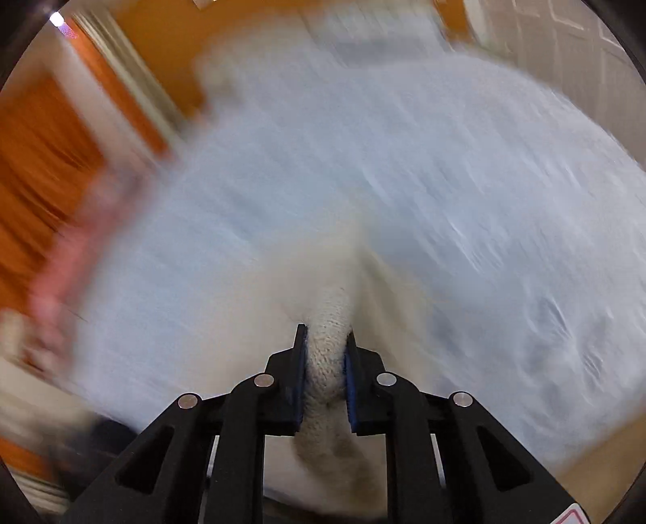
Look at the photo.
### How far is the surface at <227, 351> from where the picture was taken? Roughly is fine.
12 in

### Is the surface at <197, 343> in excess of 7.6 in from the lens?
yes

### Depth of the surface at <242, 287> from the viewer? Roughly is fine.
13 in

